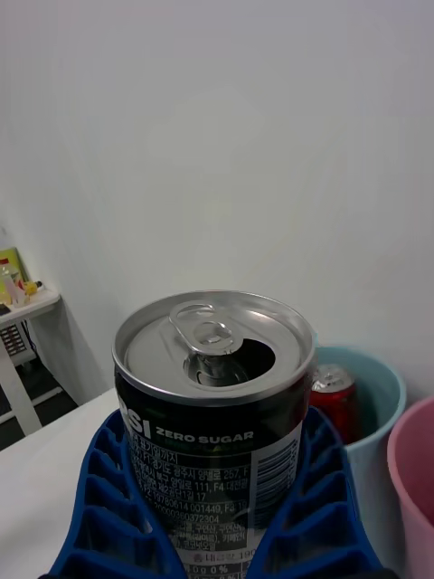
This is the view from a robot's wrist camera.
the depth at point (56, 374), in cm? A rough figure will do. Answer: Looks like 277 centimeters.
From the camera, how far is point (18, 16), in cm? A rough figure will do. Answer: I'd say 83 centimeters.
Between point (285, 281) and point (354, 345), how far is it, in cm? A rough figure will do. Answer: About 11 centimeters.
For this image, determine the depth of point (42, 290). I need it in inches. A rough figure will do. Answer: 67 inches or so.
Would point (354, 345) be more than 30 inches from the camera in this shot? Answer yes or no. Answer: no
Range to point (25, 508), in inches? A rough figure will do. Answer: I'd estimate 22 inches.
